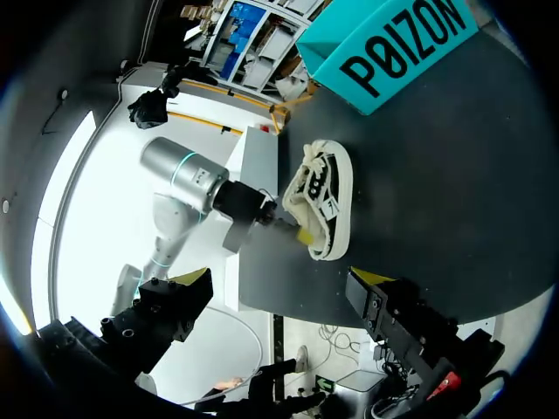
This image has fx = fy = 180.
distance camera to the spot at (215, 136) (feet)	6.6
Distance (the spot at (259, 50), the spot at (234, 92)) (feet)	2.1
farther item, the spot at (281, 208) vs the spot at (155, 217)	spot at (281, 208)
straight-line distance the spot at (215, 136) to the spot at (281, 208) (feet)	6.0
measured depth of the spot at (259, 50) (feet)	5.2
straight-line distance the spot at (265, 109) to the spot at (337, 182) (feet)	7.7
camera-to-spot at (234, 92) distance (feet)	6.1
